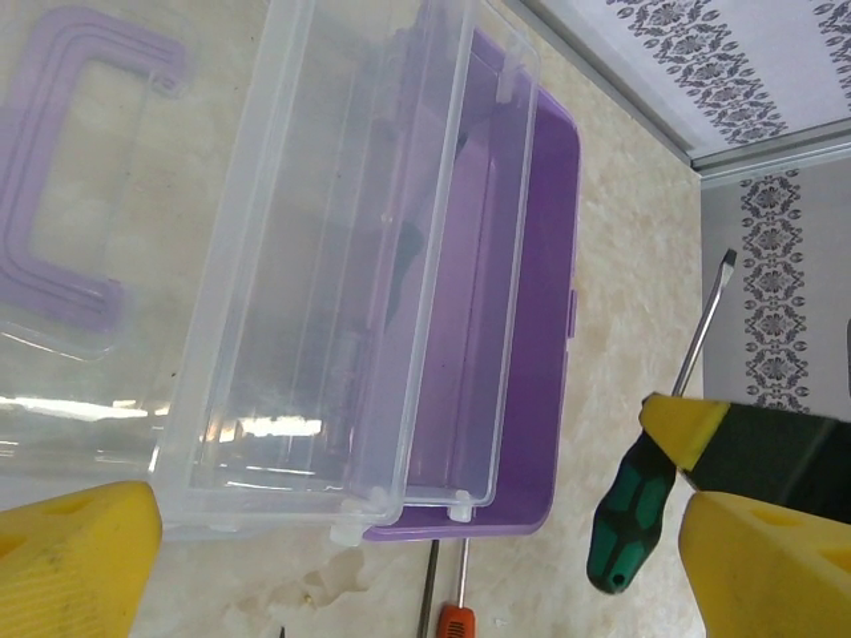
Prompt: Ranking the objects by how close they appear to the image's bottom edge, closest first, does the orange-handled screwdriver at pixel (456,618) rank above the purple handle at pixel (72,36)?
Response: Yes.

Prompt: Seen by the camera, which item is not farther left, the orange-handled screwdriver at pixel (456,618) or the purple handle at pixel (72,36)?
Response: The orange-handled screwdriver.

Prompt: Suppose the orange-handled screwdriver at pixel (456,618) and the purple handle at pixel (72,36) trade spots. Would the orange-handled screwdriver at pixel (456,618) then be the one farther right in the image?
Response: No.

